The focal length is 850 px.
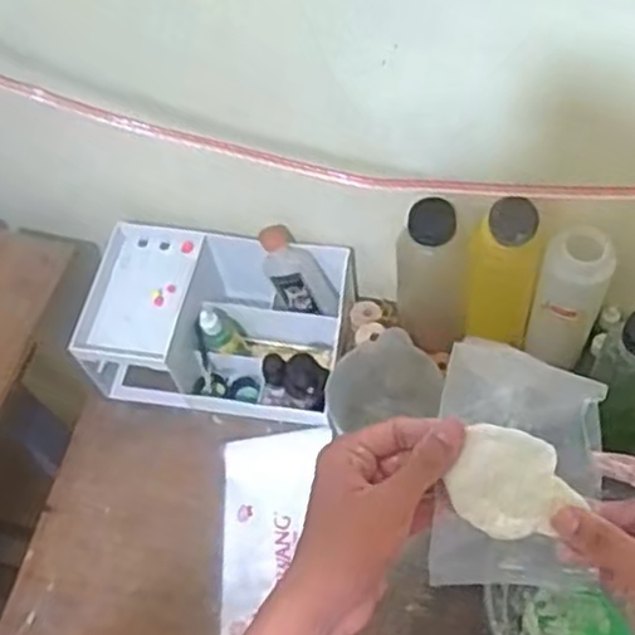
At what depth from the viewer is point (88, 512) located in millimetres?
805

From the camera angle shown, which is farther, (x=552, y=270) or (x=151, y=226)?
(x=151, y=226)

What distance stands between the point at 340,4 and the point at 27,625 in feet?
1.89

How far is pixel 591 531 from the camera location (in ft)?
1.47

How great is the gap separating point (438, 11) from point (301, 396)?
0.36m

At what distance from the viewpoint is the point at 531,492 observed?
1.541 feet

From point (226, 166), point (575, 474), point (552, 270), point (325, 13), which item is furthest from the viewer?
point (226, 166)

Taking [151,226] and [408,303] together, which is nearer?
[408,303]

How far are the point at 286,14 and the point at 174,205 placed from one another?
10.59 inches

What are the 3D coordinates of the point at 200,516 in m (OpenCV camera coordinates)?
(-0.107, 0.183, 0.789)

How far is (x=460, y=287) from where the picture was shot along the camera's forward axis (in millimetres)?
765

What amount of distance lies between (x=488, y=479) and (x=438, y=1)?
12.57 inches

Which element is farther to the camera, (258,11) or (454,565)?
(258,11)

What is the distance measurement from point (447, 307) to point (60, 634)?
1.468ft

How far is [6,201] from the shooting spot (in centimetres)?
93.1

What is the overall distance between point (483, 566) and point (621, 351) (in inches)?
10.39

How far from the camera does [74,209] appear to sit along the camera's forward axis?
2.995 ft

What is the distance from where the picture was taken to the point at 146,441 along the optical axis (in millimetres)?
837

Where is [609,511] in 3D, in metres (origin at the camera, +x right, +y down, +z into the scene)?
(0.166, 0.110, 0.465)

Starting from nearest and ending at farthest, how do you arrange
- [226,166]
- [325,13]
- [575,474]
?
1. [575,474]
2. [325,13]
3. [226,166]

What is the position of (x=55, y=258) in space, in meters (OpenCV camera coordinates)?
(-0.253, -0.056, 0.873)

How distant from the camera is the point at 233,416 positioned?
2.767ft

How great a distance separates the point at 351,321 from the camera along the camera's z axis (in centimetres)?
86.3
